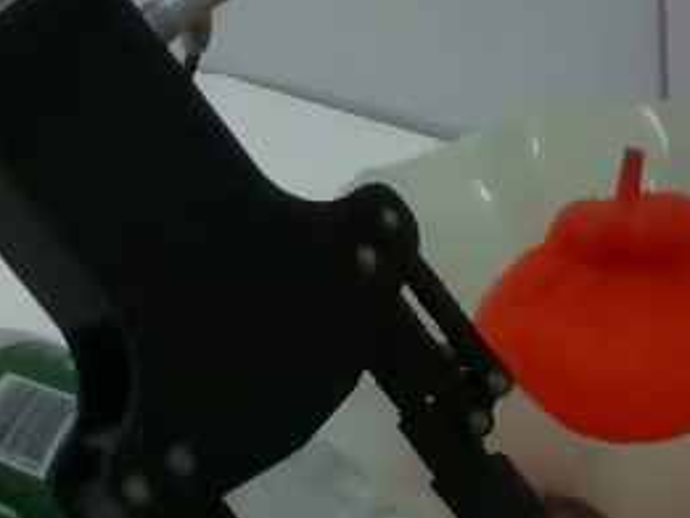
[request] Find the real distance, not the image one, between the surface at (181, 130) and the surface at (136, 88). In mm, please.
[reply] Approx. 10 mm
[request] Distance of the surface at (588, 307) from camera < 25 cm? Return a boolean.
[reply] False
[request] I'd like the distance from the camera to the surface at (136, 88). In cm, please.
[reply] Approx. 24.9 cm
